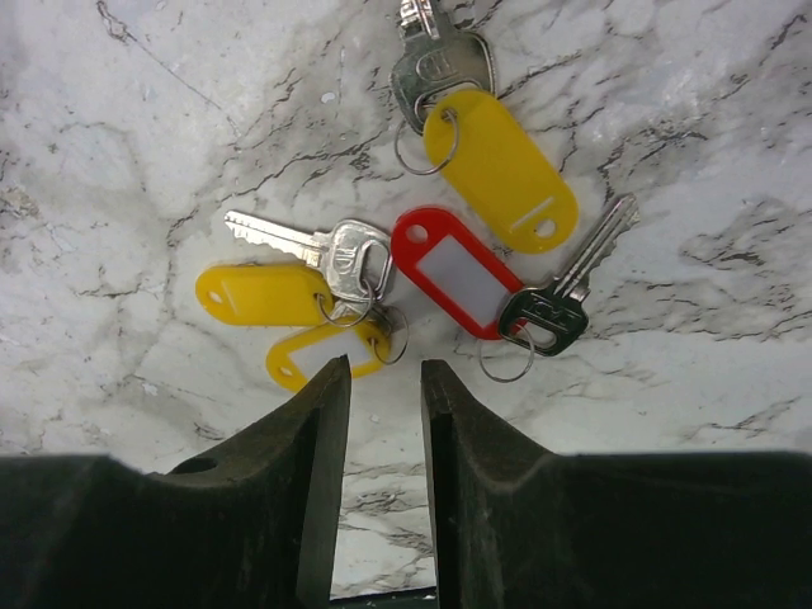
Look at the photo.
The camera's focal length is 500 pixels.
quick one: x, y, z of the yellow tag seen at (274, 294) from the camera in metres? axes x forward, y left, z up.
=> (0.159, 0.043, 0.004)
